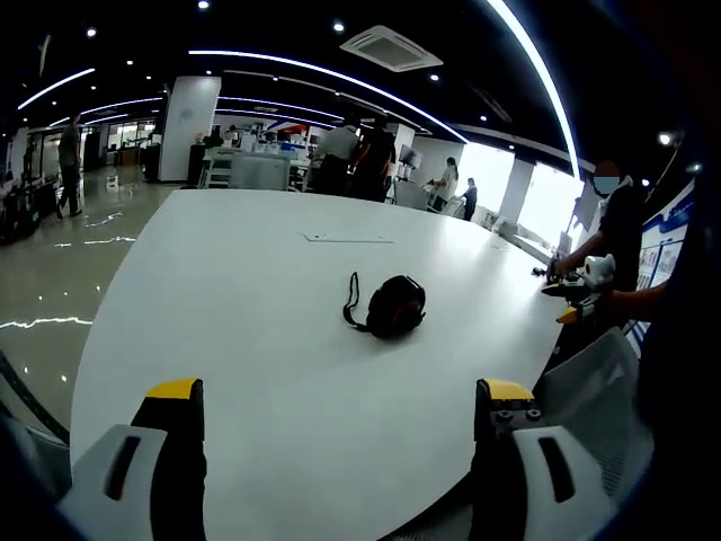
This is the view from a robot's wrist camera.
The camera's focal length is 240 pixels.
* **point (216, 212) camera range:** 0.62 m.
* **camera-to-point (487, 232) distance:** 1.68 m.
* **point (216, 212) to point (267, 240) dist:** 0.26 m.
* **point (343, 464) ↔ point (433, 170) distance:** 7.12 m.
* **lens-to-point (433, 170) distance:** 6.14 m.
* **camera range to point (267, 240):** 0.53 m.
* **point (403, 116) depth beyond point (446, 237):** 4.37 m.
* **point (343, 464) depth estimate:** 0.16 m.
